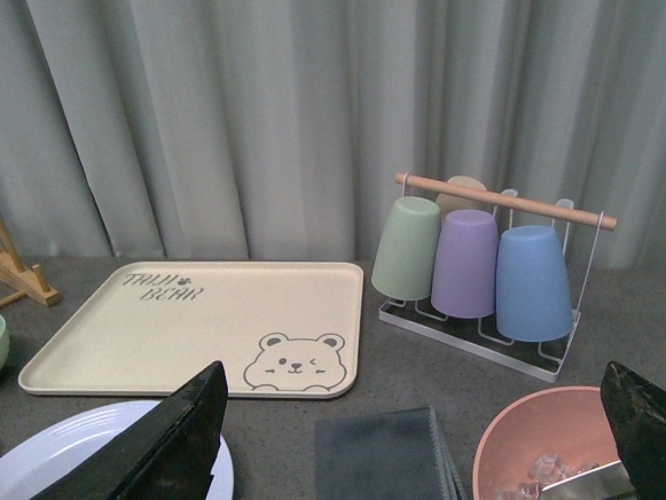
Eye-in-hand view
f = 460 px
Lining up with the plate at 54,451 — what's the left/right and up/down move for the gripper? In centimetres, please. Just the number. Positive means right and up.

[-29.1, -27.5]

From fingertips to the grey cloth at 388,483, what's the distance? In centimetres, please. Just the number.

33.5

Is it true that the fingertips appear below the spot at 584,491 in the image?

no

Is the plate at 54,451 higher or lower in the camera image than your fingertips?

lower

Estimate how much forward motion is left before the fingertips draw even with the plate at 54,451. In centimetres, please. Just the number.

19.4

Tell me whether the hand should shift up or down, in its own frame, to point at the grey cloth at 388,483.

down

